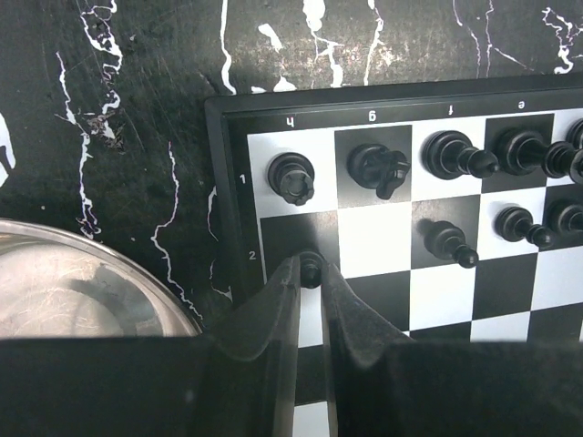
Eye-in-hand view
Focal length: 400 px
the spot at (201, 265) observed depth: 17.9cm
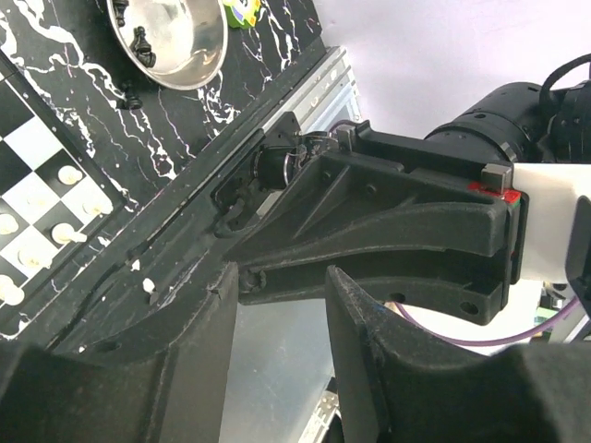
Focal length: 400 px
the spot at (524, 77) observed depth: 59.8cm
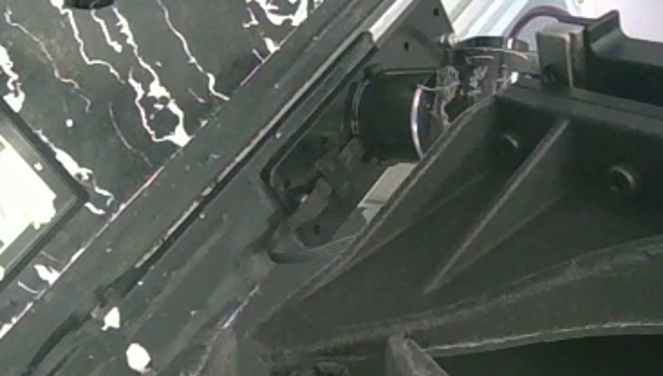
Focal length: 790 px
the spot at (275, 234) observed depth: 49.2cm
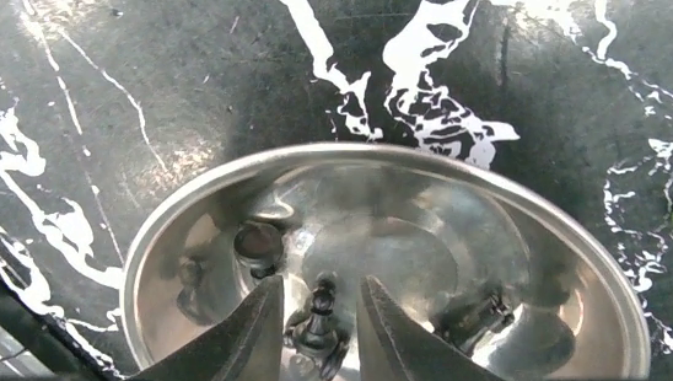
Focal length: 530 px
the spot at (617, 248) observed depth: 15.5cm
